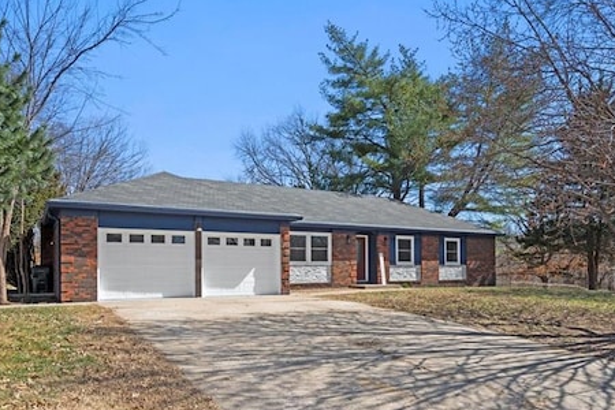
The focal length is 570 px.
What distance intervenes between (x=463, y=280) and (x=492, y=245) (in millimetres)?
2141

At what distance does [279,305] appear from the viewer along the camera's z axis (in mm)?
13912

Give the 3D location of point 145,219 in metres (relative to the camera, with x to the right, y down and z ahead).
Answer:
(-4.41, 0.40, 16.00)

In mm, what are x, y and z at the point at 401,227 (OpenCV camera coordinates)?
(3522, 848, 21171)

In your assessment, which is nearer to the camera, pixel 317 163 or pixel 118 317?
pixel 118 317

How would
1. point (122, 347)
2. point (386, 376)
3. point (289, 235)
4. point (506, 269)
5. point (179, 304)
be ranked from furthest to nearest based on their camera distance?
point (506, 269)
point (289, 235)
point (179, 304)
point (122, 347)
point (386, 376)

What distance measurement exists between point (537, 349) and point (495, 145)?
344 centimetres

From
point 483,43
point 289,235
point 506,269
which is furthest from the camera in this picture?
point 506,269

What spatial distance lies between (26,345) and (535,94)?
8.30 m

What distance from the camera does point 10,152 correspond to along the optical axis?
10716 millimetres

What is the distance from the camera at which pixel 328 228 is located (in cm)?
2005

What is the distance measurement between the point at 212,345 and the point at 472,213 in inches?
994

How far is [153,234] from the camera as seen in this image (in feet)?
52.9

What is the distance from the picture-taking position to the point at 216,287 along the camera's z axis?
17.0 meters

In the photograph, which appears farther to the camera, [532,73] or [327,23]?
[327,23]

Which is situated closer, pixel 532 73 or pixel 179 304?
pixel 532 73

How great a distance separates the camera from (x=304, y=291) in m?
19.2

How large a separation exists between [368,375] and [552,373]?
223 centimetres

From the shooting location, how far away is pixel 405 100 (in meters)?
29.5

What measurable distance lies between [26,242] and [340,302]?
13161mm

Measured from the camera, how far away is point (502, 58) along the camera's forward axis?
8982 millimetres

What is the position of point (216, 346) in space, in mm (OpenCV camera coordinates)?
(-1283, 2013, 8170)

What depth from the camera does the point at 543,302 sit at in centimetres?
1394
